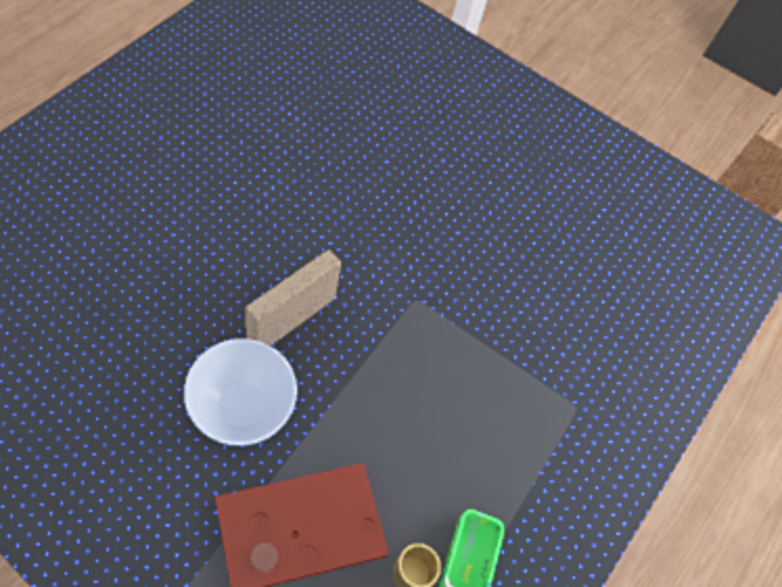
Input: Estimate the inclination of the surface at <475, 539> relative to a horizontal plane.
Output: 0 deg
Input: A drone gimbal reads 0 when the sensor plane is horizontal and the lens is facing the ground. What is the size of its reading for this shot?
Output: 30 deg
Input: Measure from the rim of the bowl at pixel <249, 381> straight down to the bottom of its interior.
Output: 2.2 inches
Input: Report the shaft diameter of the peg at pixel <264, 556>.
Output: 1.3 inches
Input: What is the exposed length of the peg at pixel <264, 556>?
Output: 0.3 inches
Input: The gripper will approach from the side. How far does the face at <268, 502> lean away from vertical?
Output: 88 deg
